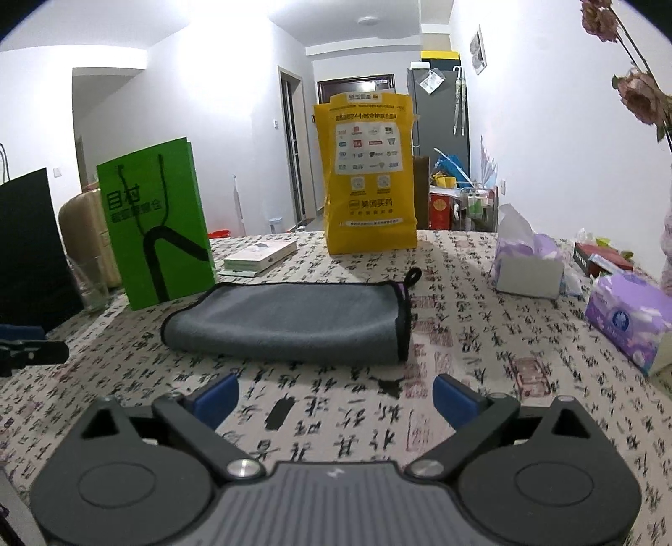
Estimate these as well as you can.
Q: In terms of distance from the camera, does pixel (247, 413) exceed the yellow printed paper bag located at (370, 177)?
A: nope
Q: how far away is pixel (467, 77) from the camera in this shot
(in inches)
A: 83.8 in
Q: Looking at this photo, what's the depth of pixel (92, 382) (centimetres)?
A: 30.0 cm
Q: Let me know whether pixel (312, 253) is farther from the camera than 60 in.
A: nope
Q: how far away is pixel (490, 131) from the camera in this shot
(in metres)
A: 1.795 m
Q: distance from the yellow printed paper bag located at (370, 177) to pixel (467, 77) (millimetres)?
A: 2698 mm
